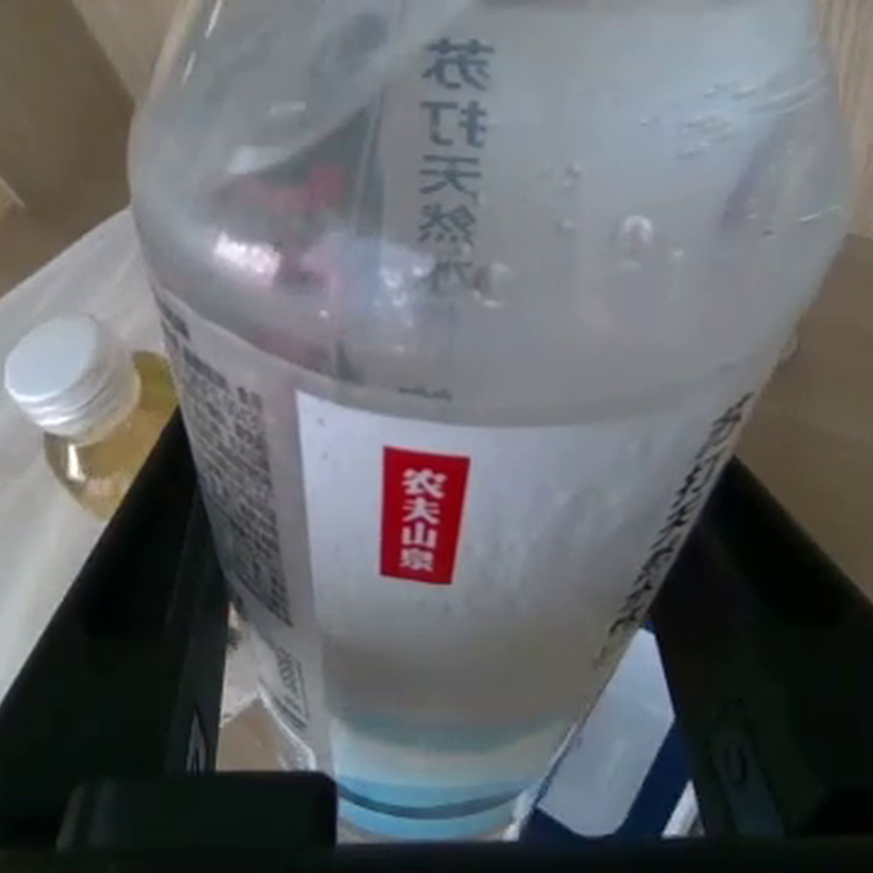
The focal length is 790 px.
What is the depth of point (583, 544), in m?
0.069
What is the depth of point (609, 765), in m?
0.259
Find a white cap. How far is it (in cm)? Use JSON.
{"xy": [71, 377], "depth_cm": 25.9}
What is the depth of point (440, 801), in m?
0.113
